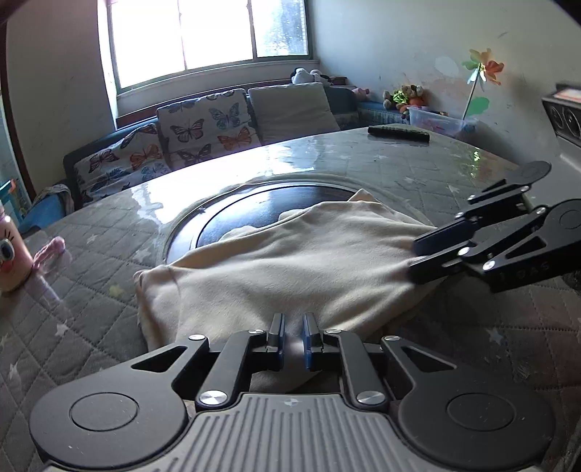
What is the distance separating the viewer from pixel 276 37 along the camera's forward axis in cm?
219.5

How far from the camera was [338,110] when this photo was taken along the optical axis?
1.967 meters

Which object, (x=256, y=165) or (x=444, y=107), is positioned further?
(x=444, y=107)

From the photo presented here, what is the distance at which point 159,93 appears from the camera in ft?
6.212

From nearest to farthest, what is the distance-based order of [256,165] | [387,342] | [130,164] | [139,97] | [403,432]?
1. [403,432]
2. [387,342]
3. [256,165]
4. [130,164]
5. [139,97]

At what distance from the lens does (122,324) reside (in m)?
0.201

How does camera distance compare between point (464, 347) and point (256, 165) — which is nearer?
point (464, 347)

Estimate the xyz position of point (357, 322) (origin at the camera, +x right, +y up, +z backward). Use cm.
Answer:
(4.0, -4.2, -16.1)

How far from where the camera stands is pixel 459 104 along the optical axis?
1.363 meters

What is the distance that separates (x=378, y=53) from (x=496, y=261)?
243.6 centimetres

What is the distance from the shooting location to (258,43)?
7.104 ft

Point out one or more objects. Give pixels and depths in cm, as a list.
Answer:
- cream garment (291, 261): 21.9 cm
- dark round inset (261, 211): 33.9 cm
- black remote (398, 133): 60.9 cm

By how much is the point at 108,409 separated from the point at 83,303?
0.253 meters

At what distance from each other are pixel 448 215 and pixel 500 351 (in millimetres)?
198

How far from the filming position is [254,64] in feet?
7.134

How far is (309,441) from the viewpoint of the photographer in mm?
46

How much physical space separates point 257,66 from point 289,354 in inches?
111.73

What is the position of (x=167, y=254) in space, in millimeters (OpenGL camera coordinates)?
(-143, 0, -287)
